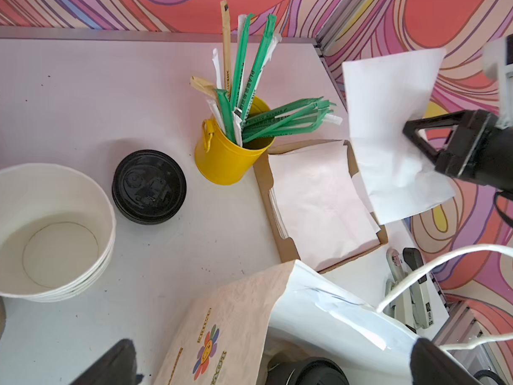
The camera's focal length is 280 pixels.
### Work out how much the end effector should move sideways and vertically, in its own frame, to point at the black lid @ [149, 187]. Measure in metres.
Shift 0.168m to the left and 0.075m down.

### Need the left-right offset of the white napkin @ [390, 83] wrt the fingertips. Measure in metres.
Looks like 0.155m to the right.

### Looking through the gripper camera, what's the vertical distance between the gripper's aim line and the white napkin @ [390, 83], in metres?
Go 0.044m up.

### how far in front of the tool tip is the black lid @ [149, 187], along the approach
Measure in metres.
About 0.288m along the axis.

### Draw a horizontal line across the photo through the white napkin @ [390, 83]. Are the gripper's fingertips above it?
No.

